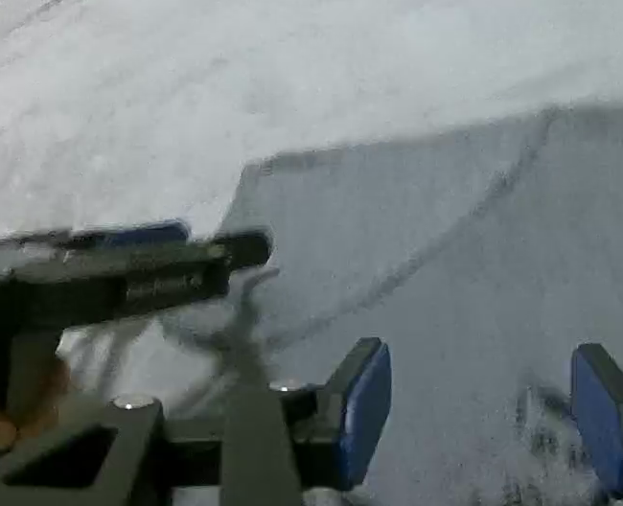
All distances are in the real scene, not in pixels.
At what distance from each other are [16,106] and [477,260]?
59.5 centimetres

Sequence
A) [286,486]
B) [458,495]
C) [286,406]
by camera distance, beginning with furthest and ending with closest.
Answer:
[458,495] > [286,406] > [286,486]

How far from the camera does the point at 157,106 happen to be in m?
0.564

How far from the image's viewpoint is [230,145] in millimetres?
467

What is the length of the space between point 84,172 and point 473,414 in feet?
1.260

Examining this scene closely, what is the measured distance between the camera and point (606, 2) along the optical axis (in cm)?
43.4

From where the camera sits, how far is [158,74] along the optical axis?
62.2 centimetres

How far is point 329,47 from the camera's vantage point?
20.86 inches

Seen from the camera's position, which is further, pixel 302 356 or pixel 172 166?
pixel 172 166

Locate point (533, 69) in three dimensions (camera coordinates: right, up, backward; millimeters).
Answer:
(131, 110, -402)

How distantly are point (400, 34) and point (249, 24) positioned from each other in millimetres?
191

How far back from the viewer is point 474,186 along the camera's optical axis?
1.104 feet

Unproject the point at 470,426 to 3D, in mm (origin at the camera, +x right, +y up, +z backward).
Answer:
(52, -60, -236)

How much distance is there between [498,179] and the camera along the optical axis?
333 mm

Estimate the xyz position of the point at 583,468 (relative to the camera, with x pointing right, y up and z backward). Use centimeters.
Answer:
(8.2, -7.0, -20.6)

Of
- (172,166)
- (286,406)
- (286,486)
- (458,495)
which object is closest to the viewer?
(286,486)

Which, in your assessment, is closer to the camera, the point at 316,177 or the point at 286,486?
the point at 286,486

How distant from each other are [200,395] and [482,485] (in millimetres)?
137

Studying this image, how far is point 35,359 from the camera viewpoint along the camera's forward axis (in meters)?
0.251

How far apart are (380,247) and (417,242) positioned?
19mm

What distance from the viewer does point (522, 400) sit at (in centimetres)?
23.3

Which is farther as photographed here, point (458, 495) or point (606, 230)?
point (606, 230)

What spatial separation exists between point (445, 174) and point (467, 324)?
0.356 ft
